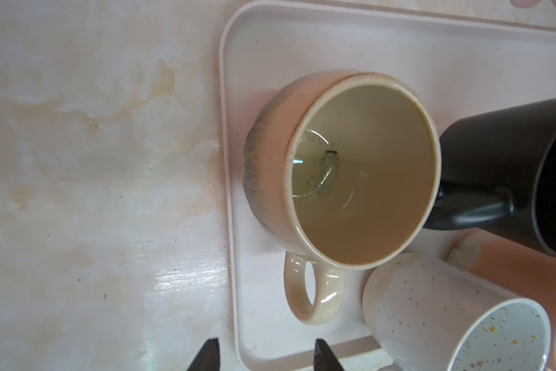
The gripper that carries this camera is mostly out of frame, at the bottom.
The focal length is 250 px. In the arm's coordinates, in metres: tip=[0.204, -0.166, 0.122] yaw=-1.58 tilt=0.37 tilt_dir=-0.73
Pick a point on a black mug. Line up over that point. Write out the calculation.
Black mug: at (536, 168)
Going straight down, the gripper lands at: (228, 250)
Offset right in the picture: about 0.147 m
Offset up in the picture: about 0.060 m
Picture right, in the arm's axes = (cos(yaw), sin(yaw)) = (cos(-1.58), sin(-1.58)) = (-0.009, -1.000)
Picture up, in the arm's axes = (-sin(yaw), cos(yaw)) = (1.000, -0.009)
Move = offset right * picture right + offset up * picture up = 0.147 * (-0.009, -1.000) + 0.060 * (1.000, -0.009) = (0.059, -0.148) m
Goal = tip + move = (0.204, -0.166) + (0.059, -0.148) = (0.263, -0.314) m
Distance to move = sqrt(0.059^2 + (-0.148)^2) = 0.159 m
Lined up before the move (within 0.02 m)? 0.159 >= 0.02, so no
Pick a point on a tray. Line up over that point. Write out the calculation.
Tray: at (273, 31)
Going straight down, the gripper lands at: (228, 250)
Offset right in the picture: about 0.036 m
Offset up in the picture: about 0.146 m
Picture right, in the arm's axes = (cos(yaw), sin(yaw)) = (cos(-1.58), sin(-1.58)) = (-0.009, -1.000)
Picture up, in the arm's axes = (-sin(yaw), cos(yaw)) = (1.000, -0.009)
Move = offset right * picture right + offset up * picture up = 0.036 * (-0.009, -1.000) + 0.146 * (1.000, -0.009) = (0.146, -0.037) m
Goal = tip + move = (0.204, -0.166) + (0.146, -0.037) = (0.350, -0.203) m
Distance to move = sqrt(0.146^2 + (-0.037)^2) = 0.151 m
Lined up before the move (within 0.02 m)? 0.151 >= 0.02, so no
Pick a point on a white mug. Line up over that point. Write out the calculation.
White mug: at (458, 337)
Going straight down, the gripper lands at: (228, 250)
Offset right in the picture: about 0.125 m
Offset up in the picture: about -0.033 m
Picture right, in the arm's axes = (cos(yaw), sin(yaw)) = (cos(-1.58), sin(-1.58)) = (-0.009, -1.000)
Picture up, in the arm's axes = (-sin(yaw), cos(yaw)) = (1.000, -0.009)
Move = offset right * picture right + offset up * picture up = 0.125 * (-0.009, -1.000) + (-0.033) * (1.000, -0.009) = (-0.034, -0.125) m
Goal = tip + move = (0.204, -0.166) + (-0.034, -0.125) = (0.170, -0.291) m
Distance to move = sqrt((-0.034)^2 + (-0.125)^2) = 0.130 m
Lined up before the move (within 0.02 m)? 0.130 >= 0.02, so no
